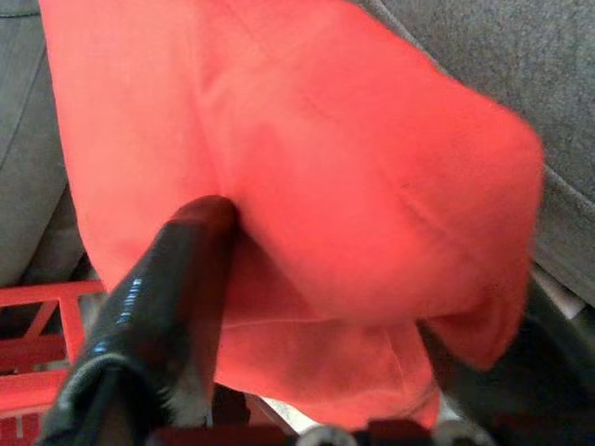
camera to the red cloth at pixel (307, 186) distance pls It's roughly 7.0 centimetres from the lens.
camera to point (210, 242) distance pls It's roughly 6.8 centimetres from the lens.
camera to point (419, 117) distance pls It's roughly 6.2 centimetres from the lens.
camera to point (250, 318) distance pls It's roughly 9.1 centimetres from the lens.
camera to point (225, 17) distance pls It's roughly 9.2 centimetres from the lens.
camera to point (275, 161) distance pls It's roughly 7.7 centimetres from the lens.
